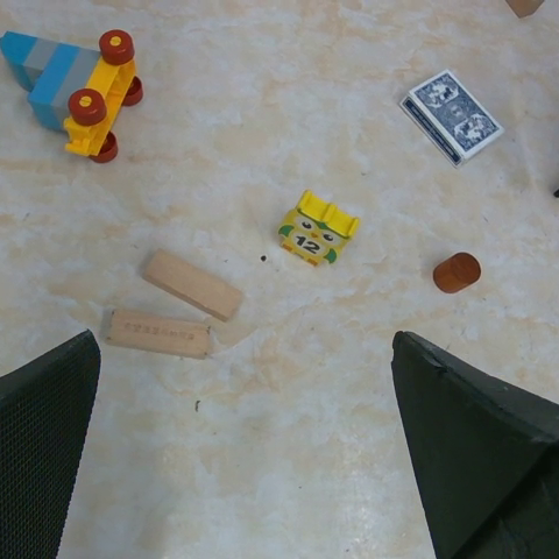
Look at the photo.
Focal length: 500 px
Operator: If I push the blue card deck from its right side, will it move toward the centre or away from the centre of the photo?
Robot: toward the centre
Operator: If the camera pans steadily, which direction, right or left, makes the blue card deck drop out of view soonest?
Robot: left
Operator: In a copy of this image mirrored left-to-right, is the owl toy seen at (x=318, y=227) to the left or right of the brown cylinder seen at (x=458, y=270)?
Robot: right
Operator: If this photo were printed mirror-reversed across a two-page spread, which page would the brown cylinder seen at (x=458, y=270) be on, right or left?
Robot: left
